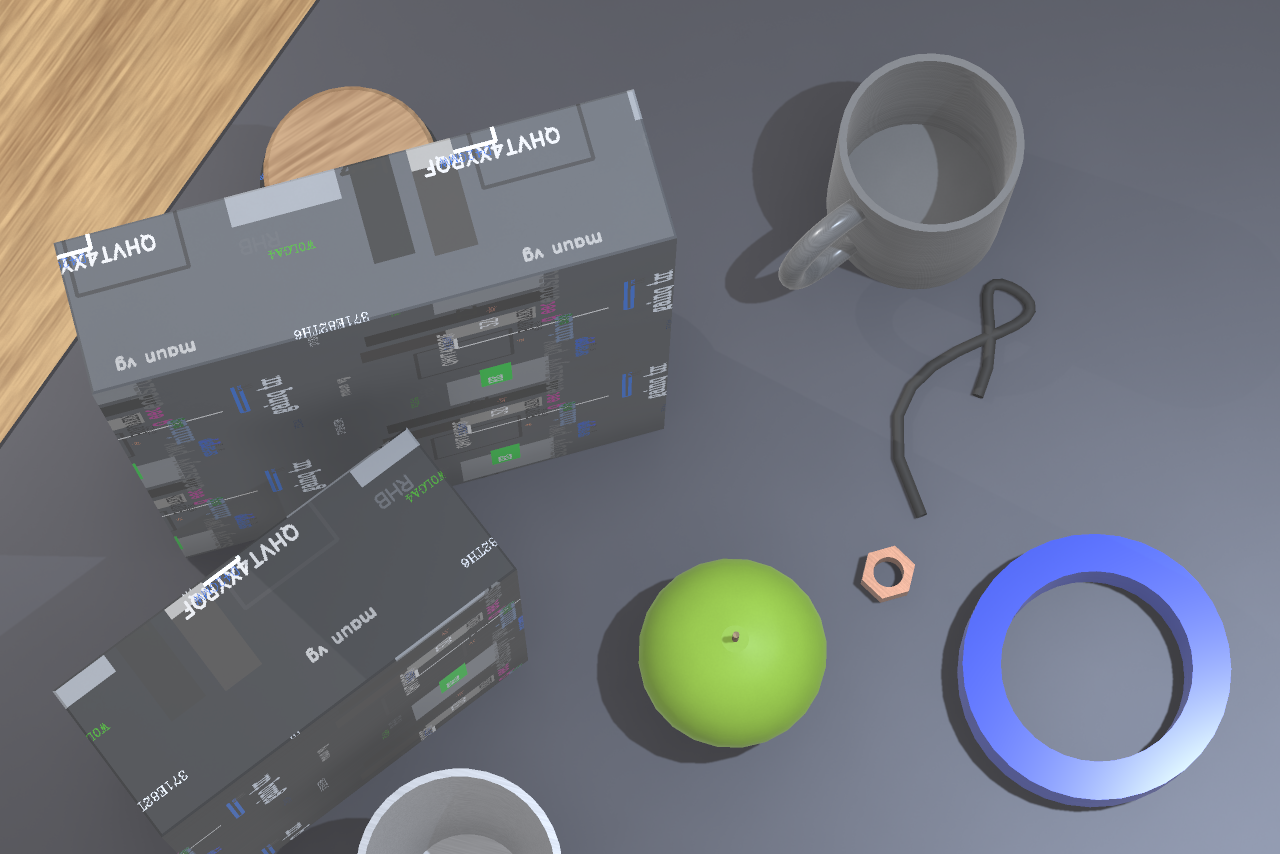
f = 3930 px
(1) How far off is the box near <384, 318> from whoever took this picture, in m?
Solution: 1.30m
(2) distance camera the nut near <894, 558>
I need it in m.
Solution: 1.58m
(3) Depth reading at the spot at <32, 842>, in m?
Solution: 1.56m
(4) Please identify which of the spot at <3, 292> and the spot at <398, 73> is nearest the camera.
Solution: the spot at <398, 73>
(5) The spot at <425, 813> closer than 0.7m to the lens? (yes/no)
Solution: no
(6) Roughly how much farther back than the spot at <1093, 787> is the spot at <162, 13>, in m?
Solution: 0.97m
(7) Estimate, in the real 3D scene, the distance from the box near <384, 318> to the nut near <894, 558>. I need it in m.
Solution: 0.34m
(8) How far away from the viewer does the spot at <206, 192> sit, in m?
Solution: 1.62m
